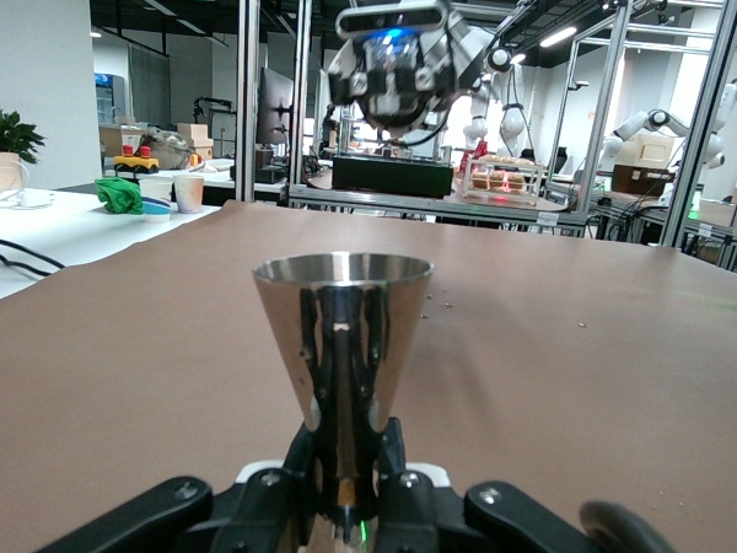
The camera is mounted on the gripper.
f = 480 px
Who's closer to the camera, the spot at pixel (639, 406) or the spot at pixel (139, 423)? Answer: The spot at pixel (139, 423)
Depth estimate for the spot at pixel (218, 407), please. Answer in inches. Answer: 14.1 inches
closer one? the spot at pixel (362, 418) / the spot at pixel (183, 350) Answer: The spot at pixel (362, 418)
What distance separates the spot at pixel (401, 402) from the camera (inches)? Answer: 15.3 inches
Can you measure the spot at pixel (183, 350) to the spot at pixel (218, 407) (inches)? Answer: 4.2 inches
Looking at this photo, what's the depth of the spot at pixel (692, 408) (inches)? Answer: 16.4 inches
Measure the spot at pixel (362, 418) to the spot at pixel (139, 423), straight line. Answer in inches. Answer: 10.8 inches
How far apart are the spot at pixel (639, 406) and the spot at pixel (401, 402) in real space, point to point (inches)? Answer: 8.5 inches
